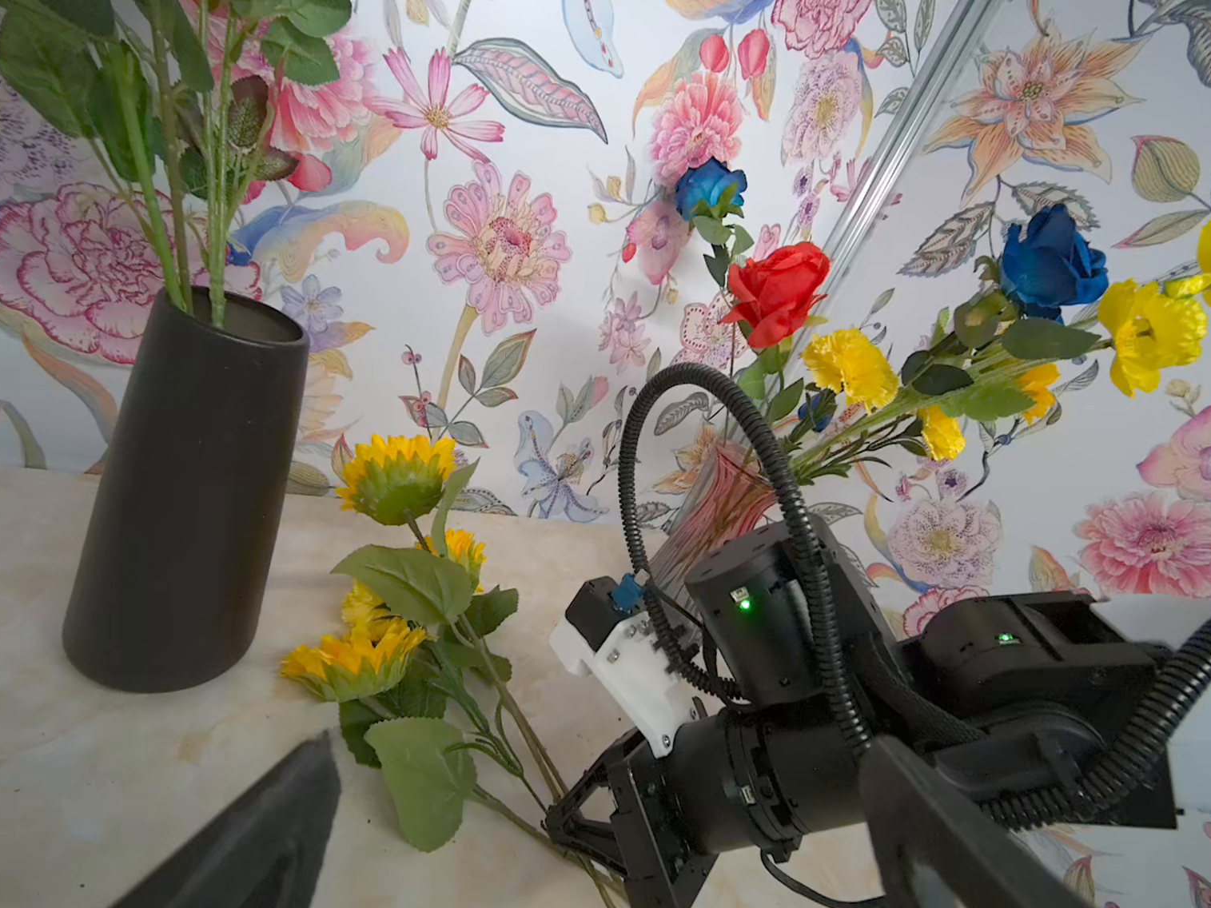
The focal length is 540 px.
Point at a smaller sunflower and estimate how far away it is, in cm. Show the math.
Pixel: (397, 471)
Endpoints: (344, 480), (445, 480)
Size in pixels = 445 − 344 = 101 px
Physical size ≈ 7.7 cm
Distance from the camera = focal length × physical size / size in pixels = 540 × 7.7 / 101 = 41.2 cm
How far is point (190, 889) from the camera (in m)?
0.064
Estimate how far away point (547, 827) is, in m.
0.324
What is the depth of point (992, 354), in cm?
39.4
